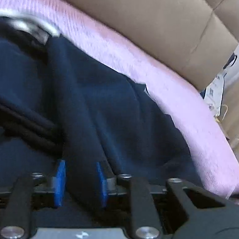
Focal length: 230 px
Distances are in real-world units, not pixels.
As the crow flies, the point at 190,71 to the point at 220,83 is 582 millimeters.
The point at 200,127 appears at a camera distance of 729 millimeters.
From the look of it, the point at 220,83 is 1506 millimeters from the camera.
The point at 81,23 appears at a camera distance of 579 millimeters.
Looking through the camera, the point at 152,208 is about 76 millimeters away.
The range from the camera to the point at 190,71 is 1062 millimeters.
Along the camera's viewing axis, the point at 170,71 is 881 millimeters out.
